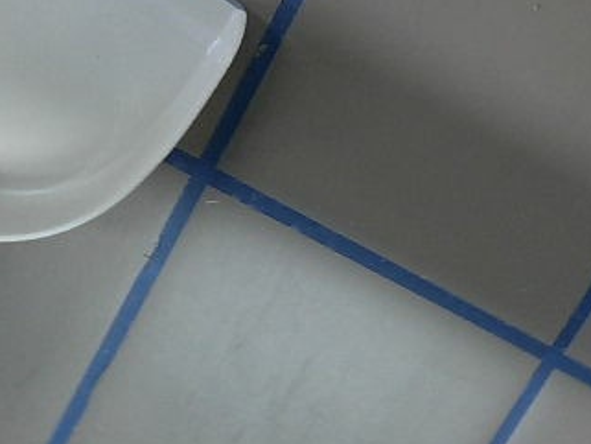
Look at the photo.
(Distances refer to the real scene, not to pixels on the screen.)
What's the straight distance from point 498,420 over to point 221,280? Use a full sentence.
In the real scene, point 498,420 and point 221,280 are separated by 19.2 centimetres, point to point.

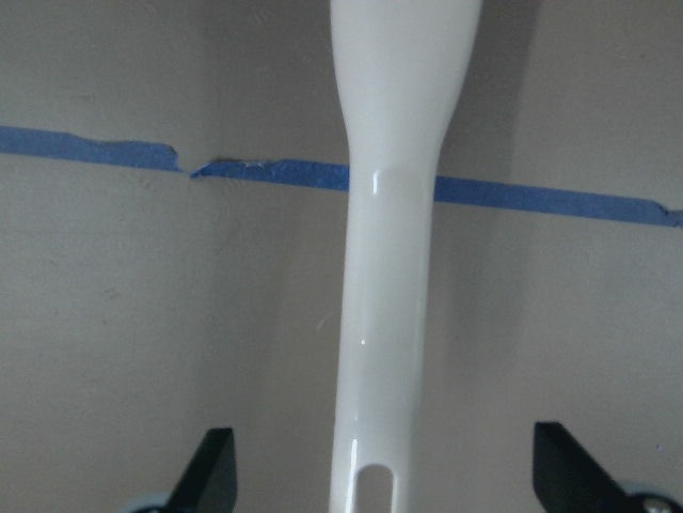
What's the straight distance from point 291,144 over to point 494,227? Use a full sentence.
In the real scene, point 291,144 and point 494,227 are separated by 8.5 centimetres, point to point.

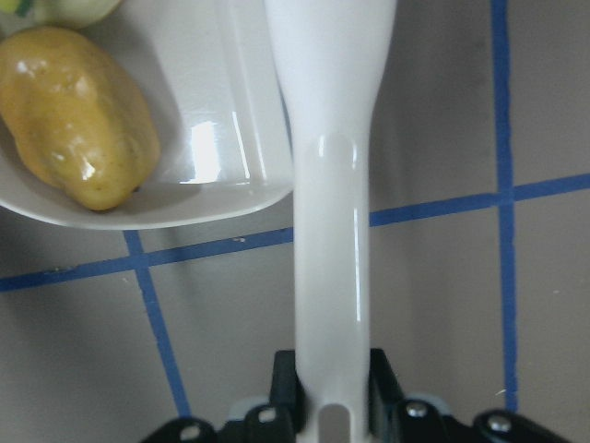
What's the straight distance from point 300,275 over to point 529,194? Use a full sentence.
In the real scene, point 300,275 and point 529,194 are separated by 20.0 centimetres, point to point.

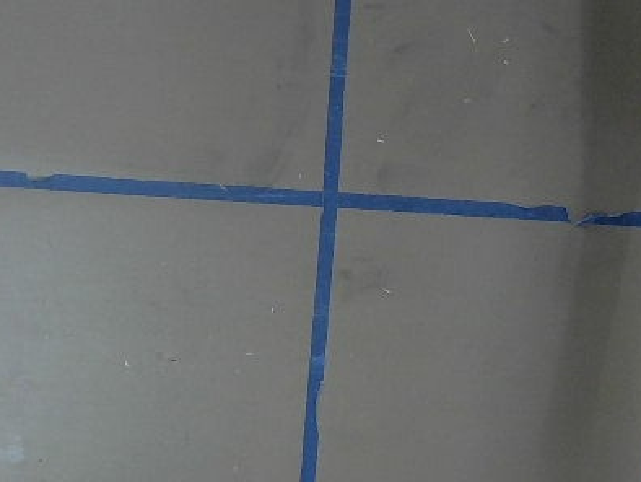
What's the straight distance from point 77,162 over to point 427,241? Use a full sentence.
In the real scene, point 77,162 and point 427,241 are separated by 22.5 centimetres, point to point.

